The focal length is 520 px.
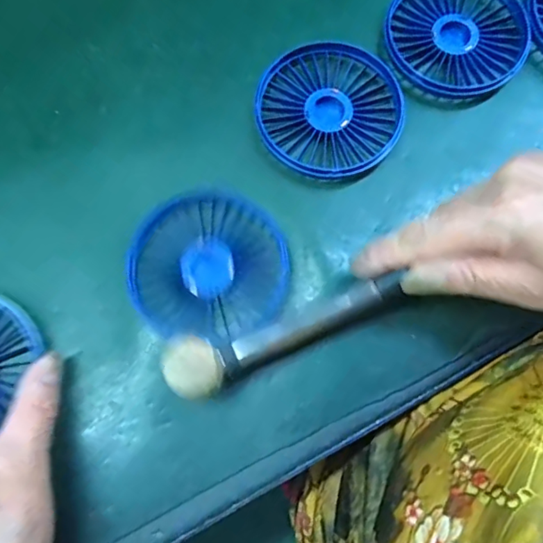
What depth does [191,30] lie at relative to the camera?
336 mm

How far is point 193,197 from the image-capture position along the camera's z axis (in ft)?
1.01

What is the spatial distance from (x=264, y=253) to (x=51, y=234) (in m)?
0.13

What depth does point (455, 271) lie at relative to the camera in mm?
244

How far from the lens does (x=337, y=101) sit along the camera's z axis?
0.32 metres

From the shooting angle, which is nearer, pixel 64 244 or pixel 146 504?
pixel 146 504

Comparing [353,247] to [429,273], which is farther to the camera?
[353,247]

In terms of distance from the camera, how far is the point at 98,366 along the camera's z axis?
28.8 cm

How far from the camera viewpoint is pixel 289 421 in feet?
0.93

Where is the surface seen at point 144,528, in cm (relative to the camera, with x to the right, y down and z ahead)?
(-6.7, 13.4, 27.0)

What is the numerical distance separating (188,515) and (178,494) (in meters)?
0.01

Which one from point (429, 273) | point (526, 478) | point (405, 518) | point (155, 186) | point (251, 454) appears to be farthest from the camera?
point (155, 186)

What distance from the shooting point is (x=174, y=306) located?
28.3cm

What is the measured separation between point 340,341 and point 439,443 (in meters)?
0.08

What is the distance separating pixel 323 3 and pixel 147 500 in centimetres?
31.9

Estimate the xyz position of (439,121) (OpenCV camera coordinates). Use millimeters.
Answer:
(104, -94, 322)

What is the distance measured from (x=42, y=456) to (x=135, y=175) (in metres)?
0.16

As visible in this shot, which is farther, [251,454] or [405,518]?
[251,454]

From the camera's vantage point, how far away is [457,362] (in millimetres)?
287

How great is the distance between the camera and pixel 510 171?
23.5cm

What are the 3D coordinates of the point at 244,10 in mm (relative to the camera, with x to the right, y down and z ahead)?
(-18, -173, 342)

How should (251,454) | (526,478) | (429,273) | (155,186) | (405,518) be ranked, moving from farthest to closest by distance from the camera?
(155,186), (251,454), (429,273), (405,518), (526,478)

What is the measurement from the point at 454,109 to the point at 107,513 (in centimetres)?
30.8
